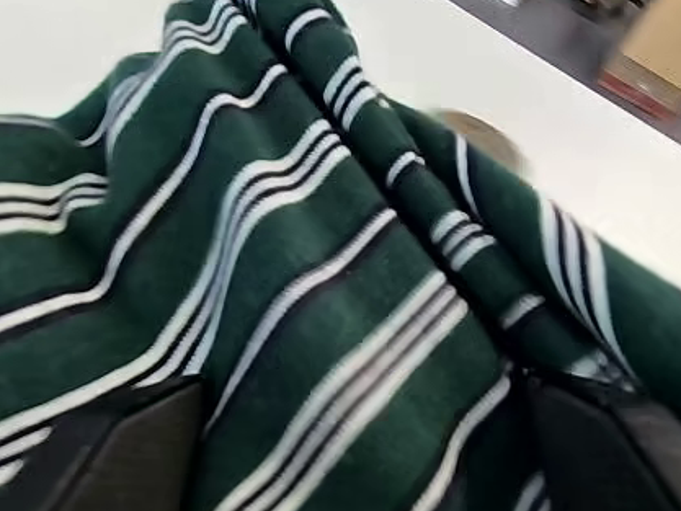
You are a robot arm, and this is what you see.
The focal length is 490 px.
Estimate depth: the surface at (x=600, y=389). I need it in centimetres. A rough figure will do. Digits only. 7
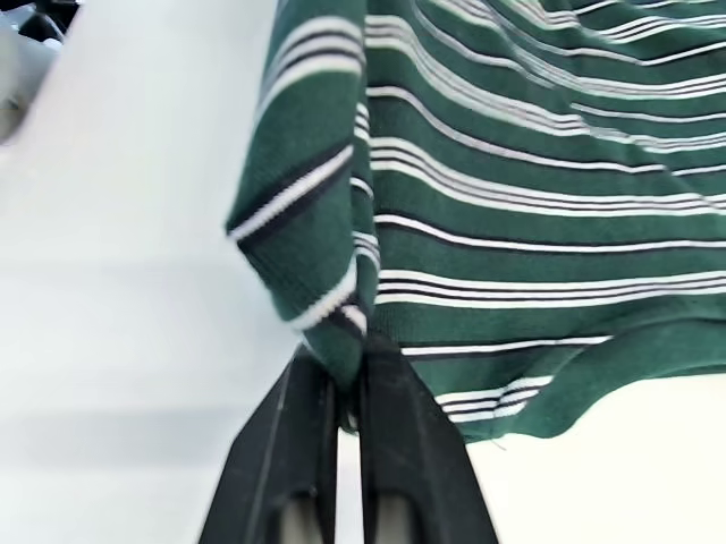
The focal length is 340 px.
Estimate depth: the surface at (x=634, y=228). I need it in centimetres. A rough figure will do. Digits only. 15
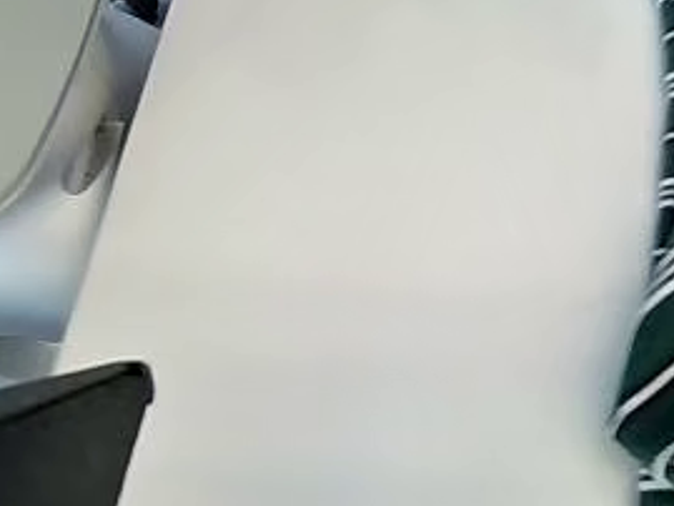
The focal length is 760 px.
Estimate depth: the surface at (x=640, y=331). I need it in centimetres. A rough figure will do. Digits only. 18
